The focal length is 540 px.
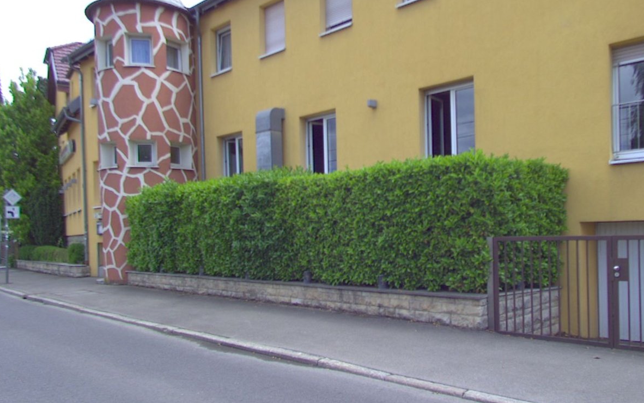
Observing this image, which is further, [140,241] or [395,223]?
[140,241]

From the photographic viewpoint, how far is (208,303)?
1215 centimetres

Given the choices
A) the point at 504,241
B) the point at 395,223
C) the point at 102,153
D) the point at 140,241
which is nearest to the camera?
the point at 504,241

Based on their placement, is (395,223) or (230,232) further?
(230,232)

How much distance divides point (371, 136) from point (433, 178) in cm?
447

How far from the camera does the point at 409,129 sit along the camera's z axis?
11.9 meters

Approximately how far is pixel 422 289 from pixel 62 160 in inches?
933

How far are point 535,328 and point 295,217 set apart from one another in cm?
502

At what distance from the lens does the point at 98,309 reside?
12252 mm

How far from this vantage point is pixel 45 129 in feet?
89.8

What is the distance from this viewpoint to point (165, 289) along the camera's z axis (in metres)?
14.4

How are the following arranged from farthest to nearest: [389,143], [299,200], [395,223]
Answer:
[389,143] > [299,200] > [395,223]

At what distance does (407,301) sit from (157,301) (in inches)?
271

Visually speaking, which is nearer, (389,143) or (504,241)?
(504,241)

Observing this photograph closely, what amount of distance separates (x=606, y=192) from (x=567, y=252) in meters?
1.20

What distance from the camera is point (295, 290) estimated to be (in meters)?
10.6

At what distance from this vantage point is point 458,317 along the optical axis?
789 cm

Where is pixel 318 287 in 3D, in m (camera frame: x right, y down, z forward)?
(-0.06, 1.57, 10.21)

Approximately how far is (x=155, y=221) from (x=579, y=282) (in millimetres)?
10460

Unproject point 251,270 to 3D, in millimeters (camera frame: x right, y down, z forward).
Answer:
(-1512, 1449, 11810)

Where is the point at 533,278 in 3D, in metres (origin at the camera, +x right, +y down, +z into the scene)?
(3.47, 1.23, 8.67)

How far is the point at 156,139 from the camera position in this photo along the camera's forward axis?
1660cm

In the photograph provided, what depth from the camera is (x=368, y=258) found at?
931cm
